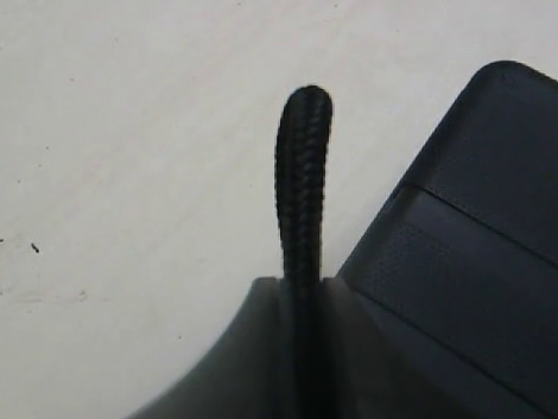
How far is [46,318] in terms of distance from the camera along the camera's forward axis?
0.24 m

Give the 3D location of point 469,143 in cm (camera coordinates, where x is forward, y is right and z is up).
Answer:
(18.5, 6.1, 2.1)

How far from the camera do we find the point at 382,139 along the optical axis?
0.26 meters

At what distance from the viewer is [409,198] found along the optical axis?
0.591ft

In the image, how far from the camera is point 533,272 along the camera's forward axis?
167mm

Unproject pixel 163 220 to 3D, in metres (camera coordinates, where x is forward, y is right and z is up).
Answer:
(0.256, -0.050, -0.005)

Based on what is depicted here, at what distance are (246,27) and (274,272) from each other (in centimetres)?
13.1

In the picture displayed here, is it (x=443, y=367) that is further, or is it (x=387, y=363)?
(x=443, y=367)

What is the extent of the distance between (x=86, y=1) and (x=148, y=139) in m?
0.10

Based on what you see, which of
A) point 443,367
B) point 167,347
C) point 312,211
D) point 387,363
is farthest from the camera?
point 167,347

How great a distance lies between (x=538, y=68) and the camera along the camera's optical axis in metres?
0.27

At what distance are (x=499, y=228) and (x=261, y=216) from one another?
4.28 inches

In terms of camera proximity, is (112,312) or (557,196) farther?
(112,312)

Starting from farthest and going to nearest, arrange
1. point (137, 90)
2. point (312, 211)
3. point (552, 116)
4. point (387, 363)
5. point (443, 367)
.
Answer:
point (137, 90)
point (552, 116)
point (443, 367)
point (312, 211)
point (387, 363)

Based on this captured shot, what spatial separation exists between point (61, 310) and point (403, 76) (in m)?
0.18

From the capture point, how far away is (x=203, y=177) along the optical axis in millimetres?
263

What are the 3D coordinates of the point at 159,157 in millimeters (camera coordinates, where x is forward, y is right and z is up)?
(270, -54, 24)

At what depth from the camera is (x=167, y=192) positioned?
0.26 metres

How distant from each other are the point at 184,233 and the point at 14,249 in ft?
0.24

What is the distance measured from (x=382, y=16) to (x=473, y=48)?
0.157 feet

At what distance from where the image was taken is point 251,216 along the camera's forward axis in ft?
0.83

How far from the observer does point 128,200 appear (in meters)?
0.26

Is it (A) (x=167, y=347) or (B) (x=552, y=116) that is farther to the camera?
(A) (x=167, y=347)
